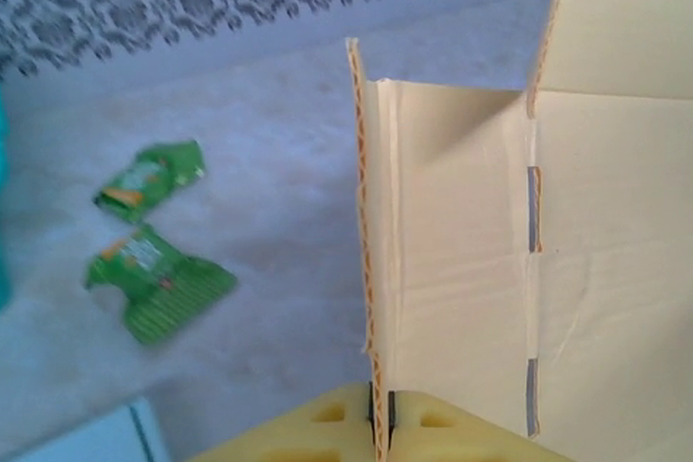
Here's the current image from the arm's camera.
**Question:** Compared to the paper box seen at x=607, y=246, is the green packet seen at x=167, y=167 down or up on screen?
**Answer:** up

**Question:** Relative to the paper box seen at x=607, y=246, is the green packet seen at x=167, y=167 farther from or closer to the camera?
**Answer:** farther

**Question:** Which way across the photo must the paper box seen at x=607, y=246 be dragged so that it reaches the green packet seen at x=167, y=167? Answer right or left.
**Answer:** left

